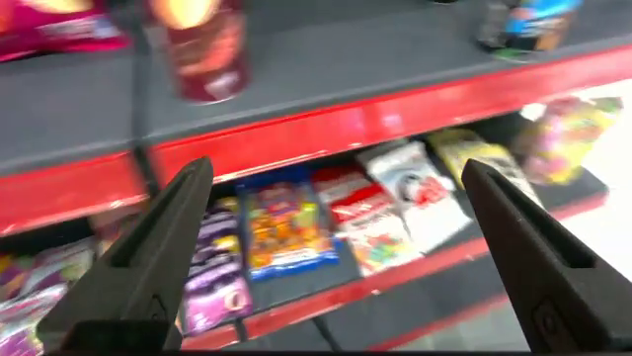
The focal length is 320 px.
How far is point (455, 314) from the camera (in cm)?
100.5
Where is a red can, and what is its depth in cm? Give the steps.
Position in the image: (202, 23)
Endpoints: (167, 52), (243, 48)
Span in pixels = sqrt((243 - 167)**2 + (52 - 48)**2) = 76 px
Real span ~ 5.6 cm
Depth = focal length * real span / span in pixels = 320 * 5.6 / 76 = 23.6 cm
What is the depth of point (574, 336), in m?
0.07
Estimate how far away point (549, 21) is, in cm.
27.3
